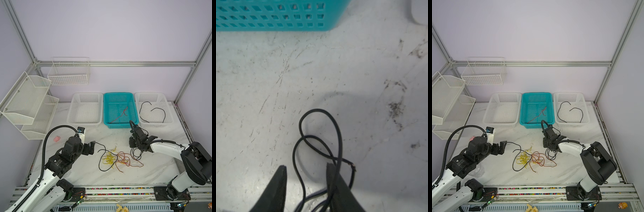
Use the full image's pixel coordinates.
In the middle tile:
[request] What's the approach-axis offset to the separate black coil at (339,141) from the fingertips?
[reply] 2.9 centimeters.
[request] Could you work out how far sideways the hand must move to line up with the separate black coil at (339,141)?
[reply] 3.6 centimeters right.
